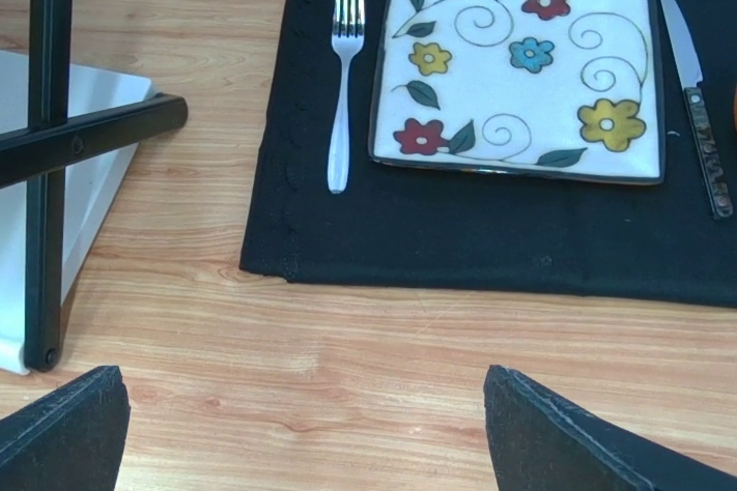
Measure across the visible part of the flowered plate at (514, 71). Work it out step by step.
Physical size: about 21.2 cm
Edges: (379, 60), (659, 77)
Apparent size = sqrt((659 - 379)^2 + (77 - 60)^2) = 281 px
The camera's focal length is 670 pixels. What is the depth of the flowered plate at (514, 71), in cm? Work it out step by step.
Distance from the camera = focal length * physical size / apparent size = 670 * 21.2 / 281 = 50.5 cm
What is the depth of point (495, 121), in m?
0.506
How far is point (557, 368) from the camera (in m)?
0.442
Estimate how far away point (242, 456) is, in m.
0.436
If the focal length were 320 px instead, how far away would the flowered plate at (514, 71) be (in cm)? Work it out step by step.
Distance from the camera = focal length * physical size / apparent size = 320 * 21.2 / 281 = 24.1 cm
